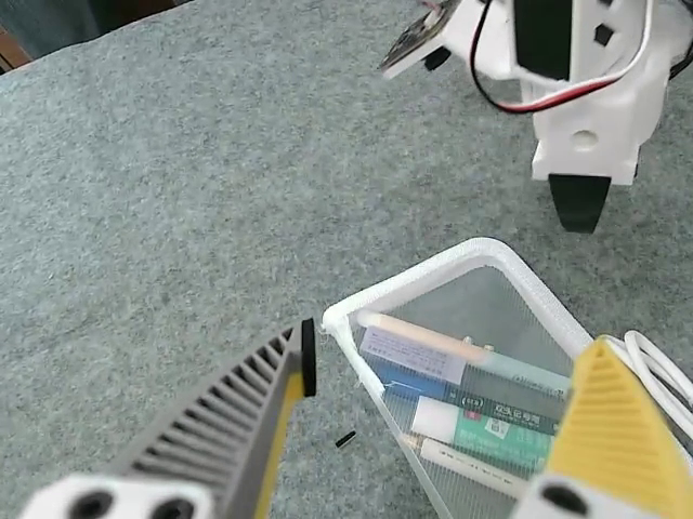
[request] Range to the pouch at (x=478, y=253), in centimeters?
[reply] Depth: 32.0 centimeters.
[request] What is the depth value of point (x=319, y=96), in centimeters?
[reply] Its depth is about 40.2 centimeters.
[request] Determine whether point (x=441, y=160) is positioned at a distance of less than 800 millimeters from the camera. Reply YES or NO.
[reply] YES
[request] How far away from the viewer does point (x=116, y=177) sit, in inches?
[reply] About 15.4 inches.
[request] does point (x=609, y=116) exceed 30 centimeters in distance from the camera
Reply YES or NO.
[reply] NO
